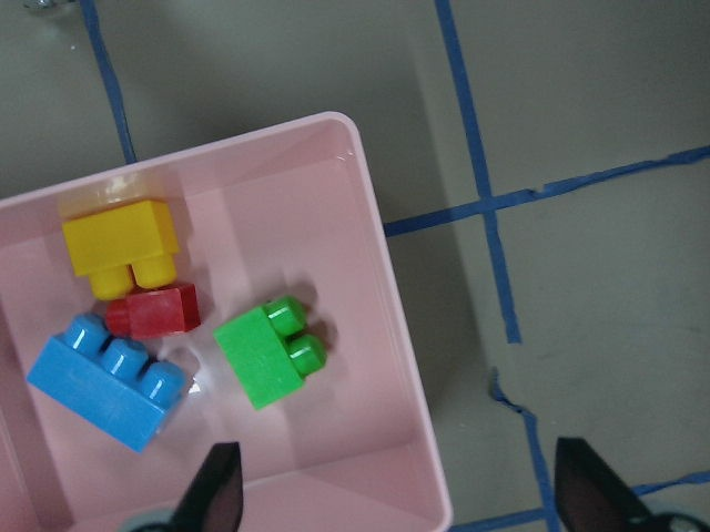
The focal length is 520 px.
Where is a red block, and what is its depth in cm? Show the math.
Pixel: (166, 310)
Edges: (107, 322), (196, 305)
Size in pixels = √((196 − 107)² + (322 − 305)²) = 91 px
Physical size ≈ 6.2 cm
Depth = focal length × physical size / size in pixels = 520 × 6.2 / 91 = 35.4 cm
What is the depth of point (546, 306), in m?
0.378
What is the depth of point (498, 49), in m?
0.362
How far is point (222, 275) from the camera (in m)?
0.379
